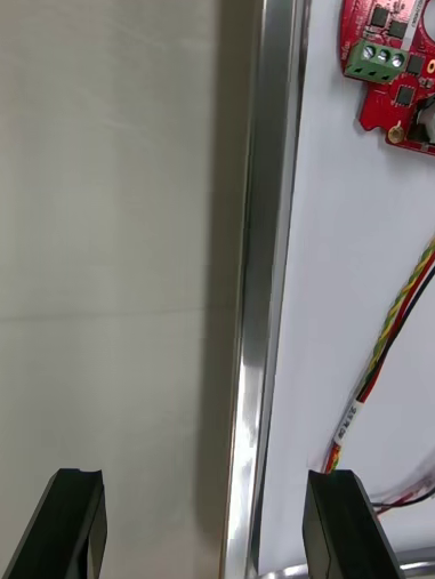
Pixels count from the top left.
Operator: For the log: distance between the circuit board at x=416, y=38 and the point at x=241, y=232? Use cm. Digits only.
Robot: 9.5
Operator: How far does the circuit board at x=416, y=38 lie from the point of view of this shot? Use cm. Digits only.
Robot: 15.9
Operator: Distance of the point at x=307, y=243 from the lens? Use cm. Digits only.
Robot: 18.1
